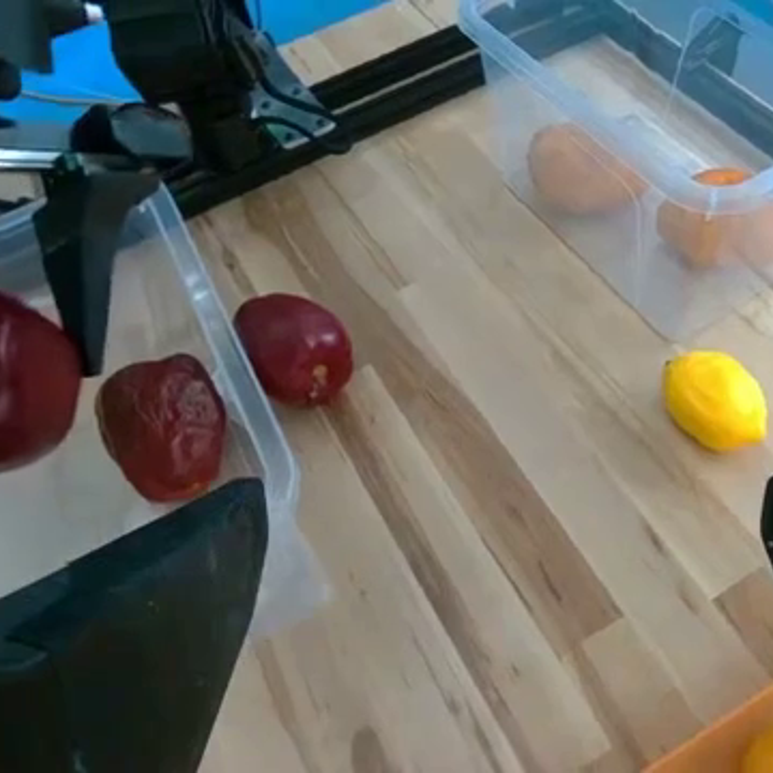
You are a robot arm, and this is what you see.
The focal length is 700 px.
**So how far away from us is the orange-yellow fruit located at (587, 183) in this picture? I need it in cm. Leave out the unit.**
45.3

**So how far away from us is the yellow lemon located at (716, 400) in this picture? I need it in cm. Leave out the unit.**
40.4

**Width of the yellow lemon located at (716, 400) greater than 4 centimetres? True or false?**
True

